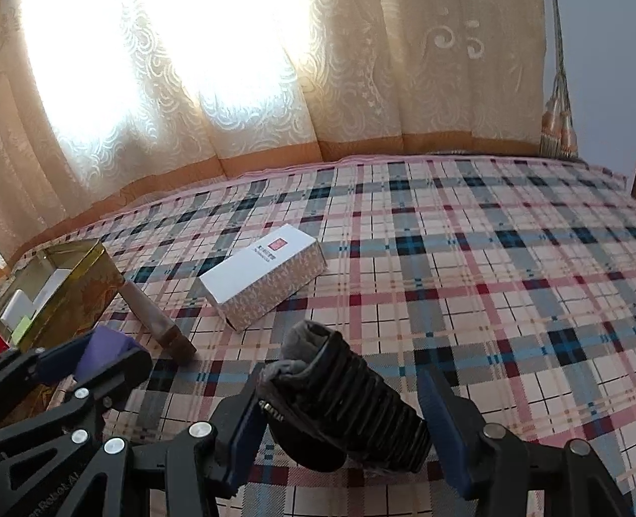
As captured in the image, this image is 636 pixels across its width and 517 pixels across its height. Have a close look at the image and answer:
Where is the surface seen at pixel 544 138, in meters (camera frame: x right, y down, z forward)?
(0.325, -0.189, 0.339)

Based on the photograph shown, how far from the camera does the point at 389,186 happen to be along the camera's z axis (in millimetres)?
312

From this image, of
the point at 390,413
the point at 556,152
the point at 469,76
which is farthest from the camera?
the point at 556,152

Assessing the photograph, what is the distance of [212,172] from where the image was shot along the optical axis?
1.387 feet

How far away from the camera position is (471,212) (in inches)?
9.81

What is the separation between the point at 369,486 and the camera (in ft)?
0.339

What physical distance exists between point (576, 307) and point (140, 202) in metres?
0.570

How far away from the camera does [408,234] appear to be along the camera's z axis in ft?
0.785

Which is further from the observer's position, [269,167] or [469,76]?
[269,167]

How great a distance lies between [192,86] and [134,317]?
294 millimetres

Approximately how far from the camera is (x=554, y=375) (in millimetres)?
119

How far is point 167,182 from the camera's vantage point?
437 mm

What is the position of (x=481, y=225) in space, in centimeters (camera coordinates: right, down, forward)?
(13.5, -3.1, 23.3)

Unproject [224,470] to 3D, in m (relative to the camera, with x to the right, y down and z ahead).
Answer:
(-0.024, 0.051, 0.060)

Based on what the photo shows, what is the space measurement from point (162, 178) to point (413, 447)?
486 millimetres

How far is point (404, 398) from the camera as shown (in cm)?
13.4

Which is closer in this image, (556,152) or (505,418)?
(505,418)

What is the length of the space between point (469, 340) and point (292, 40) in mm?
360

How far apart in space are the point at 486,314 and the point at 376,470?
0.114m

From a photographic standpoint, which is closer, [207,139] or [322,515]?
[322,515]

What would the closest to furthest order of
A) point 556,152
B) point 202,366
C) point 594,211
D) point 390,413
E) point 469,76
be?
point 390,413, point 202,366, point 594,211, point 469,76, point 556,152

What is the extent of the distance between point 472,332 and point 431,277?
5.1cm

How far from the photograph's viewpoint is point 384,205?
281 mm
